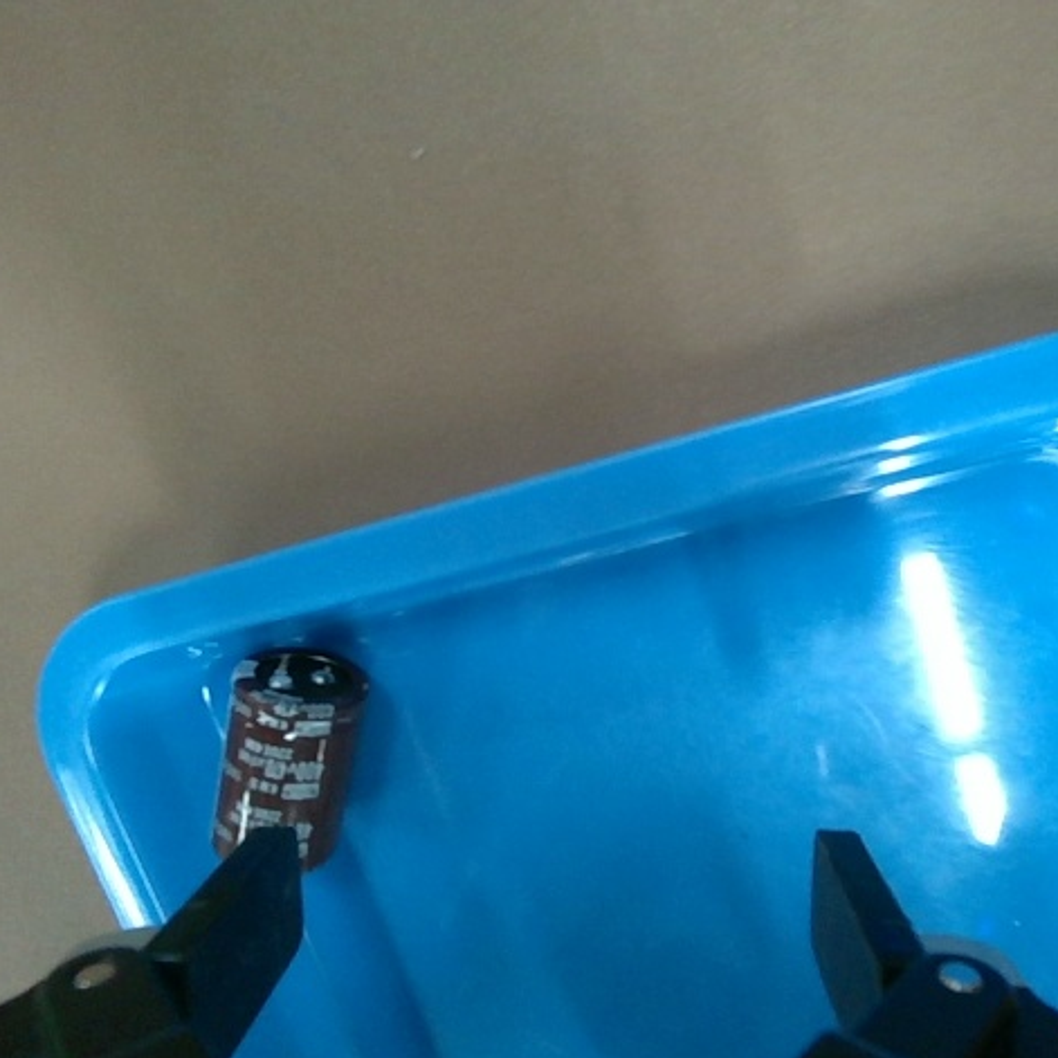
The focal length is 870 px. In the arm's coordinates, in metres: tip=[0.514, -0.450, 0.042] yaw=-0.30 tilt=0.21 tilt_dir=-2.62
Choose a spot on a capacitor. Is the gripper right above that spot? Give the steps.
Capacitor: at (297, 701)
Spot straight below the gripper: (595, 763)
Offset right in the image ≈ -0.061 m
Offset up in the image ≈ 0.023 m
Image right, in the arm's axes = (cos(yaw), sin(yaw)) = (cos(-0.30), sin(-0.30)) = (0.955, -0.296)
Image up, in the arm's axes = (-sin(yaw), cos(yaw)) = (0.296, 0.955)
Move = offset right · image right + offset up · image up = -0.061 · (0.955, -0.296) + 0.023 · (0.296, 0.955) = (-0.051, 0.040) m
Goal = tip + move = (0.514, -0.450) + (-0.051, 0.040) = (0.463, -0.410) m
Distance to move = √((-0.051)² + 0.040²) = 0.065 m
Lined up (within 0.02 m)? 0.065 ≥ 0.02, so no
